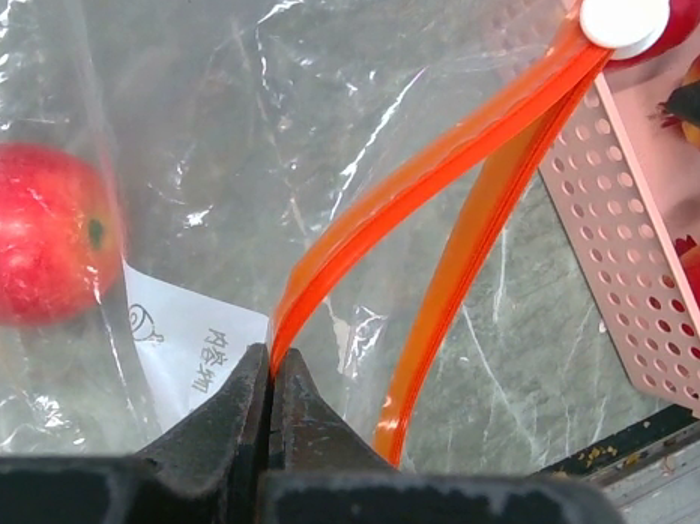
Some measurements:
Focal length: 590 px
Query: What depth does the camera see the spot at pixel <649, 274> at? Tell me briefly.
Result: The spot at pixel <649, 274> is at a depth of 32.7 centimetres.
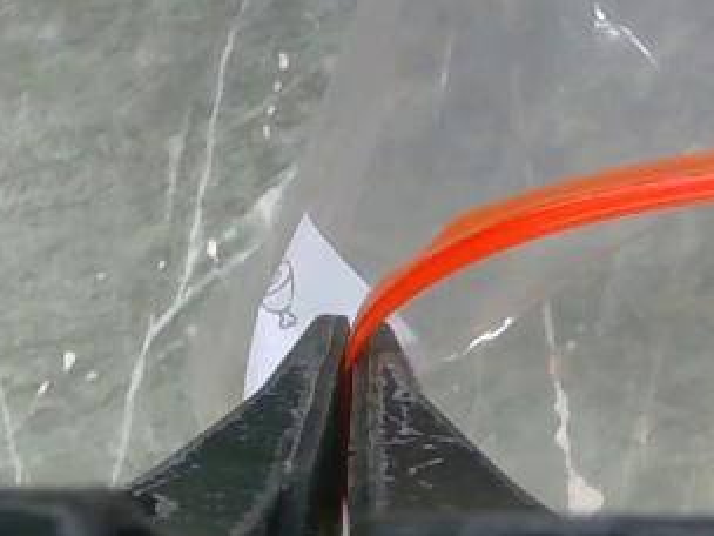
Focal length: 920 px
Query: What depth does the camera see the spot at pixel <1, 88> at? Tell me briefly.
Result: The spot at pixel <1, 88> is at a depth of 35.2 centimetres.
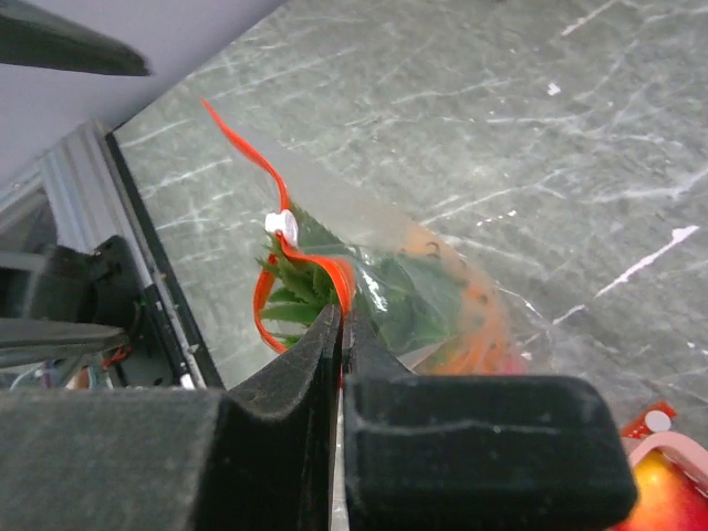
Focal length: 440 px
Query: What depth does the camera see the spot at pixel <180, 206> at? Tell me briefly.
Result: The spot at pixel <180, 206> is at a depth of 50.6 centimetres.
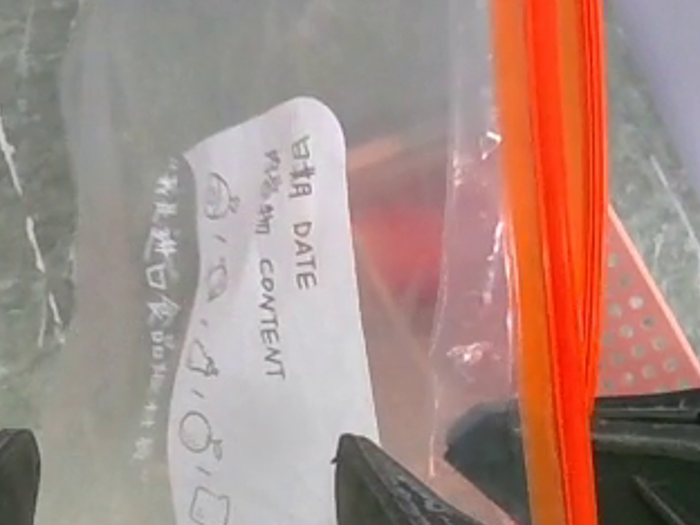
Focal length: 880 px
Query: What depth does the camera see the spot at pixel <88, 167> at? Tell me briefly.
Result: The spot at pixel <88, 167> is at a depth of 46.9 centimetres.
